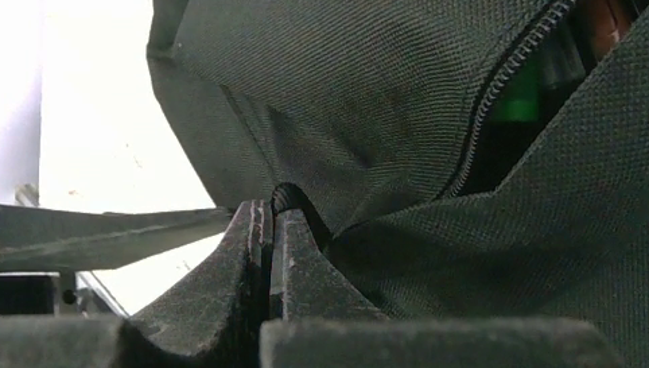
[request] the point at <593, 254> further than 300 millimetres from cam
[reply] No.
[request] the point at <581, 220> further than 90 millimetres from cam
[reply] Yes.
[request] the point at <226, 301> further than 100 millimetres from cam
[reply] No.
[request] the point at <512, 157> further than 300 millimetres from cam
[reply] No.
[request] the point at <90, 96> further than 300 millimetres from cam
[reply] Yes.
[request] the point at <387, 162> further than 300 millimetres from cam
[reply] No.
